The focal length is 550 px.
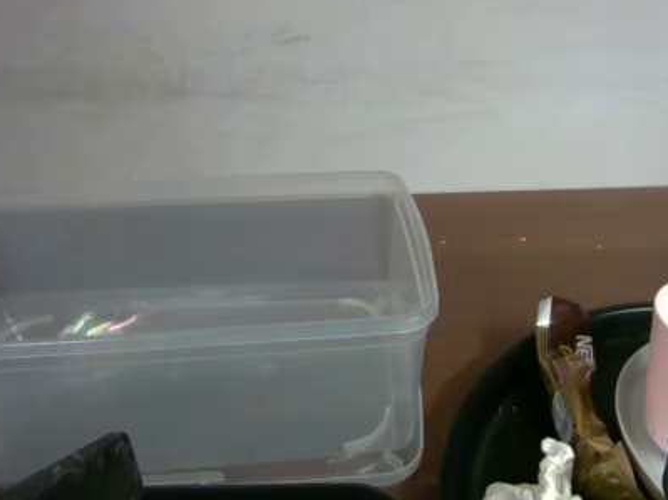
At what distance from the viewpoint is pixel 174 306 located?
1.445 feet

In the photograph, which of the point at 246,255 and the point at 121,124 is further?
the point at 121,124

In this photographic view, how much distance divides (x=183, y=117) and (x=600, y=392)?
47.6cm

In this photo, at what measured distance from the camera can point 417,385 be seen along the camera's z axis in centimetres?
27.3

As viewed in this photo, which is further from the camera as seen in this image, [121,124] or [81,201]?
[121,124]

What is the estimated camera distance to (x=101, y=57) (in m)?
0.56

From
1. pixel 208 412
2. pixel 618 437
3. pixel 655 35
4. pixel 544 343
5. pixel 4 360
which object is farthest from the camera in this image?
pixel 655 35

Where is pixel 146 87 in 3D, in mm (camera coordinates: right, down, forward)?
(-185, -162, 578)

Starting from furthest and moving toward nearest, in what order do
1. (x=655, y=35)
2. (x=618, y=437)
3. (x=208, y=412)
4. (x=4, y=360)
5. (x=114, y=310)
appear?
(x=655, y=35), (x=114, y=310), (x=618, y=437), (x=208, y=412), (x=4, y=360)

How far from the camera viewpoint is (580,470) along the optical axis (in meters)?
0.25

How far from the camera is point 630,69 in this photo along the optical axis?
55.0 centimetres

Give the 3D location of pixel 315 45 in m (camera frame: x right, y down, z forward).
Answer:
(-0.016, -0.202, 0.552)

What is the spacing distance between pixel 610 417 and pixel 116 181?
1.778 ft

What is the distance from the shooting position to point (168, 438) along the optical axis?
0.28 meters

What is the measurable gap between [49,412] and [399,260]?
203mm

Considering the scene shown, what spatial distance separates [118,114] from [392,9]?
0.977ft

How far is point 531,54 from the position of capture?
1.795 ft

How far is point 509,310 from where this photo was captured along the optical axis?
416 millimetres

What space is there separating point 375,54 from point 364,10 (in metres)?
0.04

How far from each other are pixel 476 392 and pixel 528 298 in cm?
14.4

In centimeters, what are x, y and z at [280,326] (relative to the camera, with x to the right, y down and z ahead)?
(-2.2, 3.4, 24.1)

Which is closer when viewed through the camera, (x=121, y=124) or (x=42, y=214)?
(x=42, y=214)

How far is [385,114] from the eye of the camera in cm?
58.2
